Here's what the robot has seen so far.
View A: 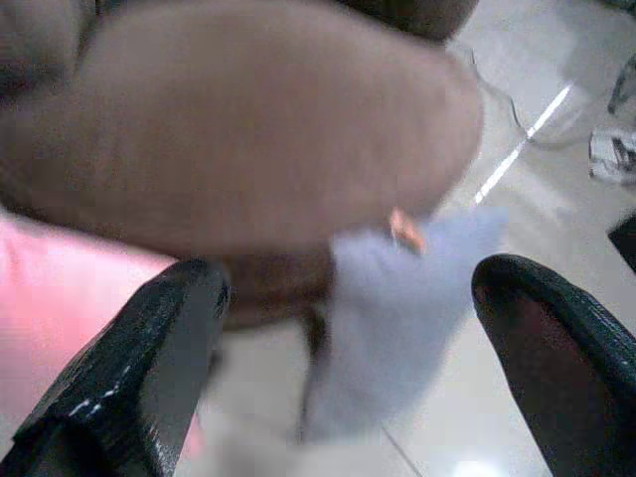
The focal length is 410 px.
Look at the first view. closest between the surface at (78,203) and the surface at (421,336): The surface at (78,203).
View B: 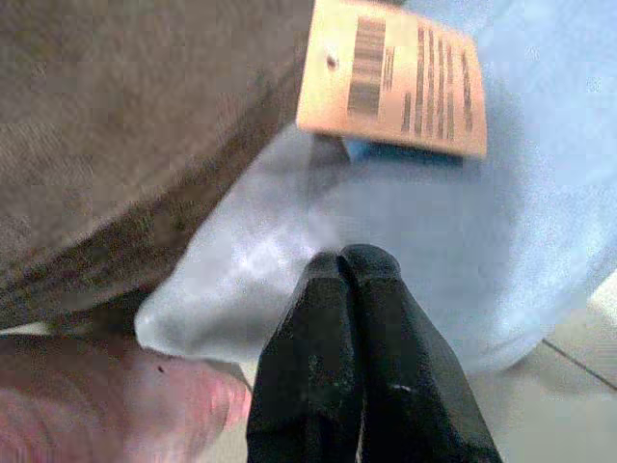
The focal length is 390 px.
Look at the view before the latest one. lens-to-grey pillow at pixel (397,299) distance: 18.4 inches.
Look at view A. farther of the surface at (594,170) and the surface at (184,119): The surface at (594,170).
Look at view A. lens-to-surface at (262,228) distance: 18.0 inches.
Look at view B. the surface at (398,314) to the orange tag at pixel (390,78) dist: 3.0 inches.
